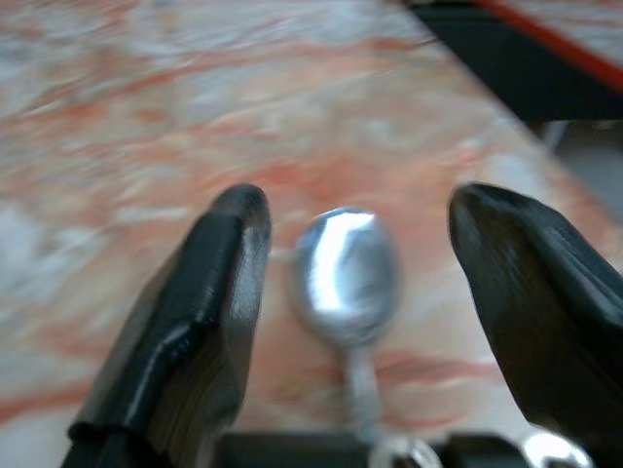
[INFO] camera range to the spot at pixel (482, 316): 10 centimetres
[INFO] camera proximity the spot at pixel (54, 191) vs the metal spoon located at (347, 277): the metal spoon located at (347, 277)
[INFO] the spot at pixel (482, 316) ↔ the metal spoon located at (347, 277) distance: 6 centimetres
[INFO] depth at the spot at pixel (274, 315): 14 centimetres
[INFO] foreground pick, the spot at pixel (116, 220) vs the spot at pixel (390, 349): the spot at pixel (390, 349)
[INFO] depth reading for the spot at pixel (385, 115): 27 centimetres
[INFO] the spot at pixel (295, 226) camera range: 18 centimetres
